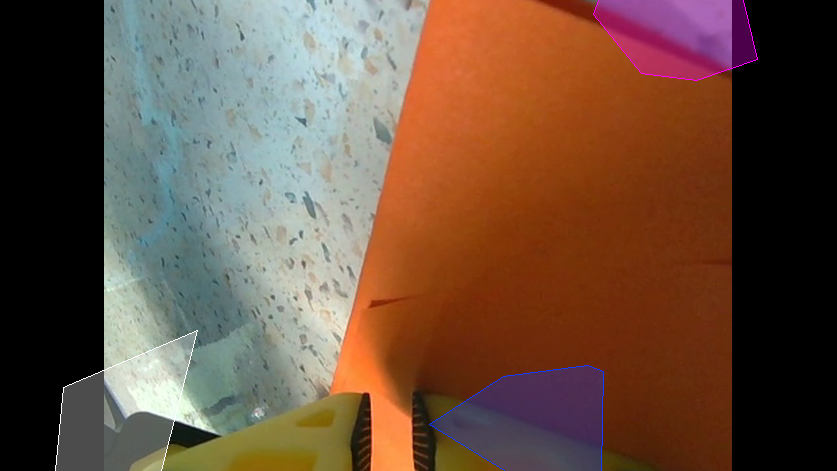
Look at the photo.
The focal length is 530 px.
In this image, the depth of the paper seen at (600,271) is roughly 6 cm.
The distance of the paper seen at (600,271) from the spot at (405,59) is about 4 cm.
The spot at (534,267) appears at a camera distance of 6 cm.
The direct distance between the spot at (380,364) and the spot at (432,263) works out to 3 cm.
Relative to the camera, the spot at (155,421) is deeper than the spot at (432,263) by 7 cm.
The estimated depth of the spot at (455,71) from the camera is 6 cm.
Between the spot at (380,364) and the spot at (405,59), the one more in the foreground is the spot at (405,59).
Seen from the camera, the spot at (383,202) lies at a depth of 8 cm.
